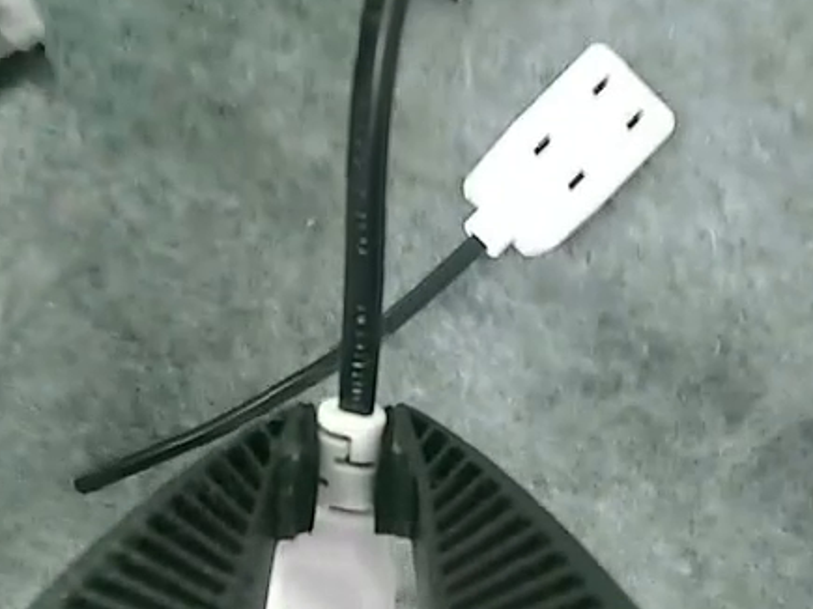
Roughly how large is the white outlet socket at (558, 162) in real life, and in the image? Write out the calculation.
True span ≈ 5.9 cm
Opposite edges: (481, 239), (640, 81)
Span in pixels = sqrt((640 - 481)^2 + (239 - 81)^2) = 224 px
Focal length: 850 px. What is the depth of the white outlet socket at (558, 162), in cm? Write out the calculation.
Depth = focal length * true span / span in pixels = 850 * 5.9 / 224 = 22.4 cm
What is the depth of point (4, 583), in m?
0.238
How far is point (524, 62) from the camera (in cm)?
25.0
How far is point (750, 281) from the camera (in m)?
0.237
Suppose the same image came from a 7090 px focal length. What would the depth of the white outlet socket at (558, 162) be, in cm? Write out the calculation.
Depth = focal length * true span / span in pixels = 7090 * 5.9 / 224 = 186.7 cm
